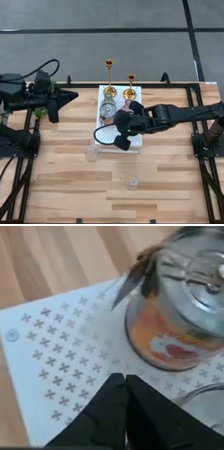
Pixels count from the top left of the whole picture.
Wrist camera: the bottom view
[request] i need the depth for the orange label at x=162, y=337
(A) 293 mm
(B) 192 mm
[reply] (B)
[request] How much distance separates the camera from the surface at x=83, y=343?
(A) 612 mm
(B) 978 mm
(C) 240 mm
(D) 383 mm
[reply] (C)
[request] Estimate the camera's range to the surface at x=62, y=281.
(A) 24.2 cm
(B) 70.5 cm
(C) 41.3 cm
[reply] (C)
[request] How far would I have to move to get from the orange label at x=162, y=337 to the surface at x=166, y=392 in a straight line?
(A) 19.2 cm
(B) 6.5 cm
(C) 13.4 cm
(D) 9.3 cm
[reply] (B)
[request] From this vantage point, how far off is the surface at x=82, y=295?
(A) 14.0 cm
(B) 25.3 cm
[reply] (B)
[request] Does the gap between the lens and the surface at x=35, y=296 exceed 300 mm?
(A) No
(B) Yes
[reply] (B)
